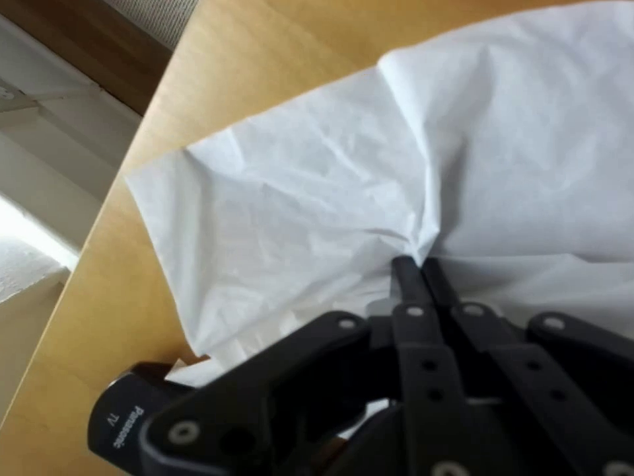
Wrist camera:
Q1. In this picture, how far from the camera is the TV remote seen at (x=126, y=413)?
A. 4.8 cm
B. 37.0 cm
C. 9.5 cm
D. 18.7 cm
A1. D.

Q2. In this picture, how far from the camera is the surface at (x=333, y=227)?
A. 10.2 cm
B. 16.4 cm
A2. B.

Q3. In this picture, how far from the camera is the paper towel seen at (x=308, y=171)?
A. 9.0 cm
B. 15.8 cm
C. 5.1 cm
D. 2.9 cm
A3. B.

Q4. In this picture, how far from the camera is the surface at (x=169, y=190)?
A. 9.8 cm
B. 16.7 cm
C. 28.3 cm
D. 48.1 cm
A4. B.

Q5. In this picture, how far from the camera is the surface at (x=279, y=314)?
A. 37.6 cm
B. 25.5 cm
C. 55.4 cm
D. 17.3 cm
A5. D.

